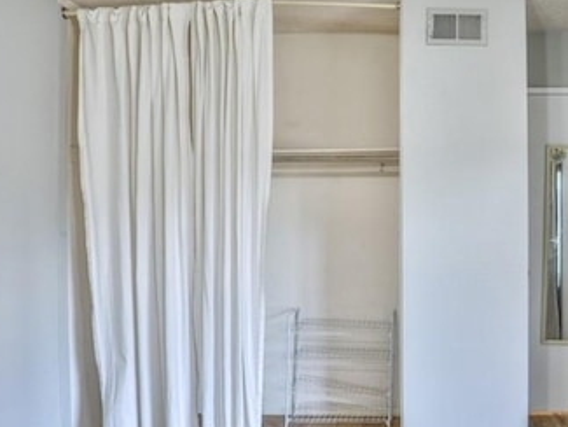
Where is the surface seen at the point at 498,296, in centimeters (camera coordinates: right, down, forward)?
(113, 44, 249)

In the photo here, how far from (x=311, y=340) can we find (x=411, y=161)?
1443mm

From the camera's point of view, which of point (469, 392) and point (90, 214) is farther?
point (90, 214)

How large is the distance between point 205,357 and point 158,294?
44 centimetres

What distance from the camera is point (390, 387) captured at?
3.15 meters

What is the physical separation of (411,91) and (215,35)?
3.70ft

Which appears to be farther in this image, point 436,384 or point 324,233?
point 324,233

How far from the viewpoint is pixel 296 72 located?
3.44 m

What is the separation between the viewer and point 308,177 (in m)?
3.39

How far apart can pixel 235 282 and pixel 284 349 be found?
82 centimetres

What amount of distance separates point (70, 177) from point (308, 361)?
1.80 m

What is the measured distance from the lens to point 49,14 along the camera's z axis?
3095 millimetres

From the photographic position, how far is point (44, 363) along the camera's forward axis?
3.00 meters

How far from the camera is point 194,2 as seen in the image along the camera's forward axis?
9.83 feet

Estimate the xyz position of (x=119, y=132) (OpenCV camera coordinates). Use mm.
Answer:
(-862, -443, 3066)

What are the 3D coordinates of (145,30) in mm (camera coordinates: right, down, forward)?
(-716, -997, 3036)

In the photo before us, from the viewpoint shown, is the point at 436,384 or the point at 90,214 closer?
the point at 436,384

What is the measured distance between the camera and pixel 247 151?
2.85 m

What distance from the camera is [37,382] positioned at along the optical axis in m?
2.94

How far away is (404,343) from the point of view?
2591 mm

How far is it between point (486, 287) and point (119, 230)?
6.59 ft
